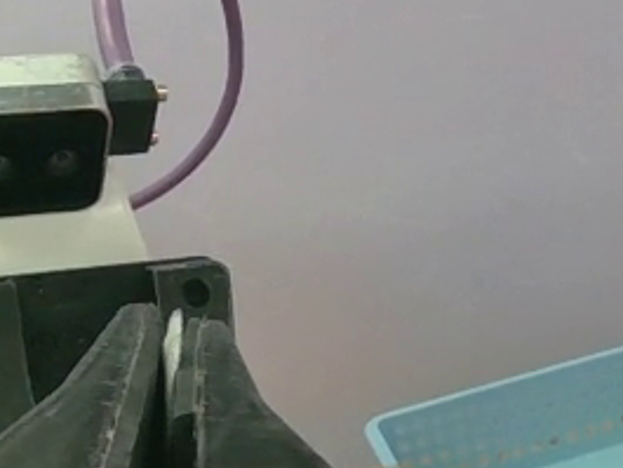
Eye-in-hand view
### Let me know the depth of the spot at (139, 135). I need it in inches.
11.0 inches

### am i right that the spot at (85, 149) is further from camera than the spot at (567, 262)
no

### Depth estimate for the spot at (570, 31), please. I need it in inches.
31.6 inches

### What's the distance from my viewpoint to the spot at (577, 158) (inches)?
33.1 inches

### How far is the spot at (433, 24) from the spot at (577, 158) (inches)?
6.6 inches

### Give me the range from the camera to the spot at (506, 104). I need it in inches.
32.1 inches

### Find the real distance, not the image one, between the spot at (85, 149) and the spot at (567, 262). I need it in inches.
26.3 inches

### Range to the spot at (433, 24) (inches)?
30.9 inches

